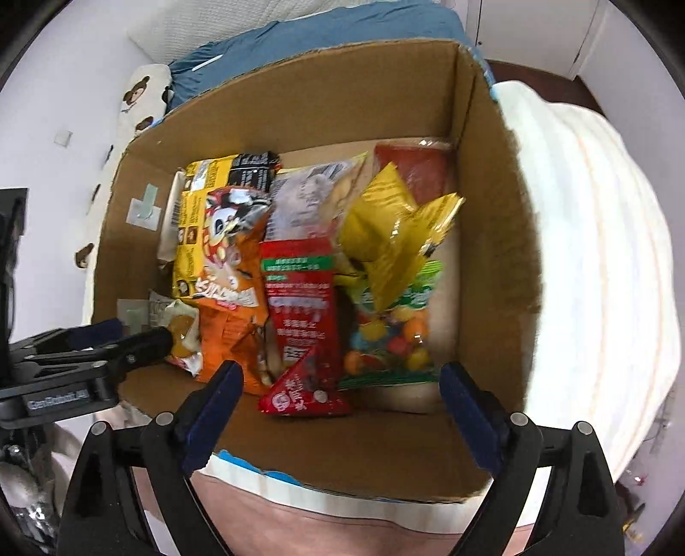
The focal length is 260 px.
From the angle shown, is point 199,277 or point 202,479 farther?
point 202,479

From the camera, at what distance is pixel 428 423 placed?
0.17 m

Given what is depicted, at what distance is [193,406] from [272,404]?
105 millimetres

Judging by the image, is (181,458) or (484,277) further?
(484,277)

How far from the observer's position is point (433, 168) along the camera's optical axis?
0.18m

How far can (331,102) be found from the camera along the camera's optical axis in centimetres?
16.3

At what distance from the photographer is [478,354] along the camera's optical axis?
141 mm

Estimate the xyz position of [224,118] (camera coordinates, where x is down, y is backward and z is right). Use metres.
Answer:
(-0.147, -0.175, -0.099)

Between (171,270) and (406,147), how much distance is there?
28.8cm

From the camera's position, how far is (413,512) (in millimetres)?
181

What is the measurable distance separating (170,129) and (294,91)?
0.420 feet

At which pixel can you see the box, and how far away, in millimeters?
(342, 99), 159 millimeters

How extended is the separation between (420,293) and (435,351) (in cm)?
5.2

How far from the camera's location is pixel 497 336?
0.380 feet

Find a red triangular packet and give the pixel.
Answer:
(304,385)

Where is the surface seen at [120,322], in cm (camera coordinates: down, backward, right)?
(2.8, -17.1, -19.2)

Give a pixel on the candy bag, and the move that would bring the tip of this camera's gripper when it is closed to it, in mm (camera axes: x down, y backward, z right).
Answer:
(385,337), offset (-6, -43, 29)

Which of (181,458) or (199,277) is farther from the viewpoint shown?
(199,277)

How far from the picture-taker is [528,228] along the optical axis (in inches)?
3.37

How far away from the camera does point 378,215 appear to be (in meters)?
0.15
